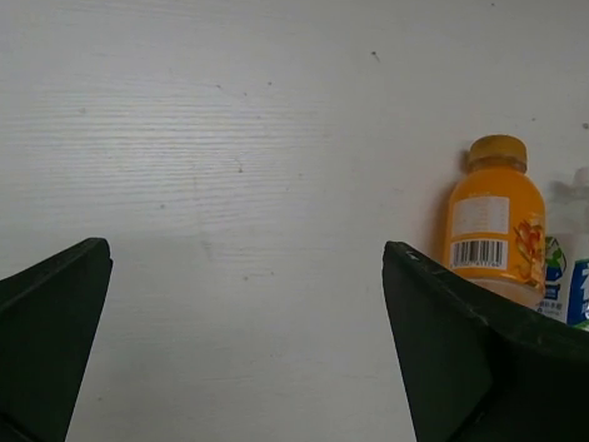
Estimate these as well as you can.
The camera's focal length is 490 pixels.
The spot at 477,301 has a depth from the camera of 10cm.
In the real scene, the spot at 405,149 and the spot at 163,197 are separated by 19cm, point to point.
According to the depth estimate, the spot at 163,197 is 32cm from the camera.
